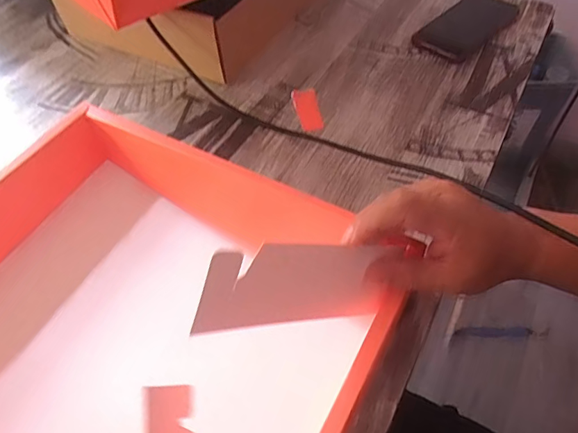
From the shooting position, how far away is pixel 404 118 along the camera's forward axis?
531 mm

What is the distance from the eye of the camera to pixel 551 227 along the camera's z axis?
313 mm

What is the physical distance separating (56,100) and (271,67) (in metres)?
0.268

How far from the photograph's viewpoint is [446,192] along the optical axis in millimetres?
303

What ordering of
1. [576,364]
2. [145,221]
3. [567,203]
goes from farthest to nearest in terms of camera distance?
[567,203] > [576,364] > [145,221]

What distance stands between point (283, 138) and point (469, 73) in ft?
0.853

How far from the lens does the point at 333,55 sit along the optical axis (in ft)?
1.975

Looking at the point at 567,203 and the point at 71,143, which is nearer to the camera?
the point at 71,143

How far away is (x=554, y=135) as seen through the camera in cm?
131.4

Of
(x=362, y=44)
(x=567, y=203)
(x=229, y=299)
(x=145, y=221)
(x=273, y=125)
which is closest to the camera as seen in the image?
(x=229, y=299)

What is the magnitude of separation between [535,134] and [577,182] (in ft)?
0.629

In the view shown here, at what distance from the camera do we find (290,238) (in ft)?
1.293

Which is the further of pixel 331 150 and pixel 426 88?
pixel 426 88

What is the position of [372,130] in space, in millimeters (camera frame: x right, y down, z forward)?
(93, -97, 515)

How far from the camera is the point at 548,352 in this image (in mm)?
1019

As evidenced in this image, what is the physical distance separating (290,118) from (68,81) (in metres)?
0.286

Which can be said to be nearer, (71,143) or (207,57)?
(71,143)

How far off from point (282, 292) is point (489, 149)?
1.074 feet

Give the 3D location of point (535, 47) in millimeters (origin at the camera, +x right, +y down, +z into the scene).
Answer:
(325, -223, 592)

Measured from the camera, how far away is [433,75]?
0.567 m

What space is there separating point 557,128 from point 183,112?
3.824ft

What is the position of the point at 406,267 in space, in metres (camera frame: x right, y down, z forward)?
(0.080, 0.035, 0.314)

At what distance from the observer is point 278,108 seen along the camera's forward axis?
0.547 m
